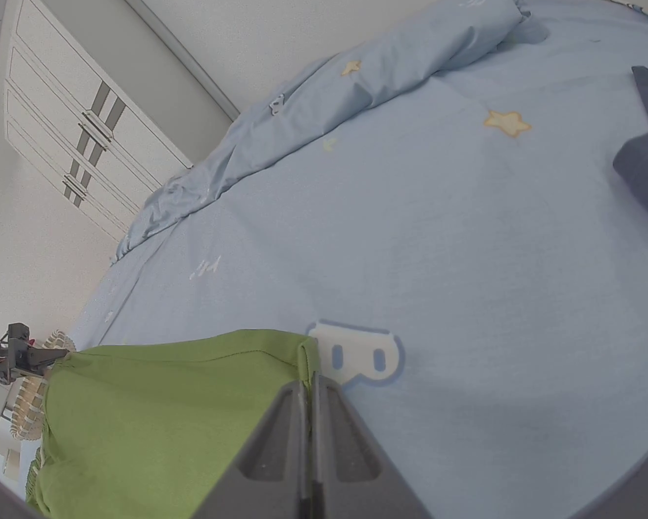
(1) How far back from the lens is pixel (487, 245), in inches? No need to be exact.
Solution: Around 5 in.
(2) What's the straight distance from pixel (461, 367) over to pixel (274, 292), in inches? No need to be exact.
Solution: Close to 5 in.
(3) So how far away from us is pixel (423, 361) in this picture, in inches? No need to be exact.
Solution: That's 4 in.
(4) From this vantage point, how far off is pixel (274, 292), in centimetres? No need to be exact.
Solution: The camera is 19 cm from pixel (274, 292).
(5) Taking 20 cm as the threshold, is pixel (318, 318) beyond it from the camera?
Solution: no
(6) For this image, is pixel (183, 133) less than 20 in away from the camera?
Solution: no
